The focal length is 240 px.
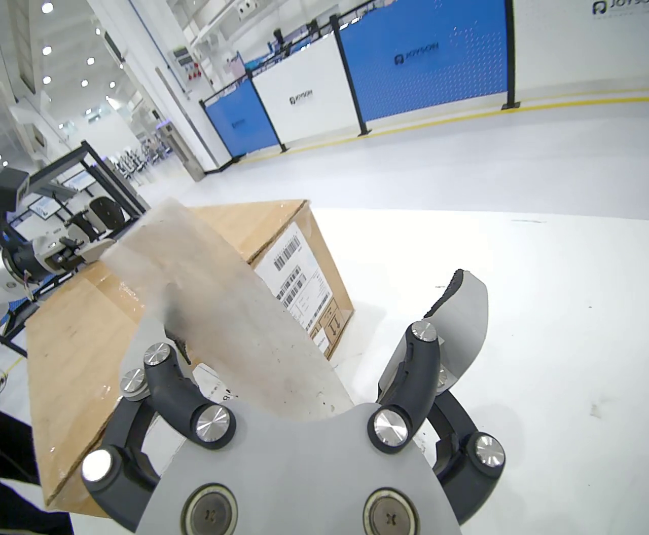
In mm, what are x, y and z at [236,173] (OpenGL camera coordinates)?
(-1206, 1367, -3824)

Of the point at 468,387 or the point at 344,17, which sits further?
the point at 344,17

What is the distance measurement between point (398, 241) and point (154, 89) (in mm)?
4379

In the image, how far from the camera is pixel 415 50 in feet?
6.829

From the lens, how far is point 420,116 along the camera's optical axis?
246.1 cm

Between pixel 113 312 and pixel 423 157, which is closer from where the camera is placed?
pixel 113 312

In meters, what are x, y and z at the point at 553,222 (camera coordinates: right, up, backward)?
(0.293, 0.046, -0.275)

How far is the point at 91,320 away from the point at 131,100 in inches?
234.56

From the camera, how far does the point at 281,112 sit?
3.294m

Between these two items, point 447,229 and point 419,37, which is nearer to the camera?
point 447,229

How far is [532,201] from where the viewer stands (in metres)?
1.176

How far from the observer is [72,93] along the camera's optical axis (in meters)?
3.861

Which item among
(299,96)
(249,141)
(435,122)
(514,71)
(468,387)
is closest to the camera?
(468,387)

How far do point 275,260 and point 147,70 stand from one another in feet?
14.369

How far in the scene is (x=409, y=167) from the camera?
189.8cm

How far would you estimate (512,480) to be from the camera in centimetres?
15.0

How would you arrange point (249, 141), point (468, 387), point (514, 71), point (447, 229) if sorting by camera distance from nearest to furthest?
point (468, 387) → point (447, 229) → point (514, 71) → point (249, 141)

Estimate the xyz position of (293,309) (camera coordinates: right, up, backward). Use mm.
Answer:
(-17, -43, -212)

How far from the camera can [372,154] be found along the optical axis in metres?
2.372

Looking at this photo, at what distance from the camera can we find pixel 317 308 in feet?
0.783

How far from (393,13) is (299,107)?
1461 mm

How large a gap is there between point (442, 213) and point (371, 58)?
108.61 inches

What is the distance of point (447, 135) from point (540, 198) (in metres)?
1.149
